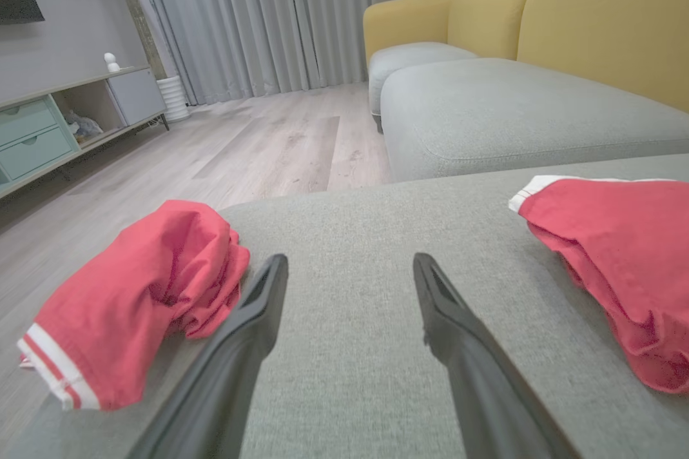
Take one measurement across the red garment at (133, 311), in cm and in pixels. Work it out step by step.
Actual span ≈ 15.9 cm
Edge pixels: (50, 389), (227, 224)
Span in the image = sqrt((227 - 50)^2 + (389 - 224)^2) = 242 px
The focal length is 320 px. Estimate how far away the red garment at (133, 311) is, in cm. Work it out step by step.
Depth = focal length * actual span / span in the image = 320 * 15.9 / 242 = 21.0 cm
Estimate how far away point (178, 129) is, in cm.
259.8
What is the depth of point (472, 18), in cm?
179.6
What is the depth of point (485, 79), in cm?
91.8
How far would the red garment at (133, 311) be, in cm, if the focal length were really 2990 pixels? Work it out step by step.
Depth = focal length * actual span / span in the image = 2990 * 15.9 / 242 = 196.5 cm
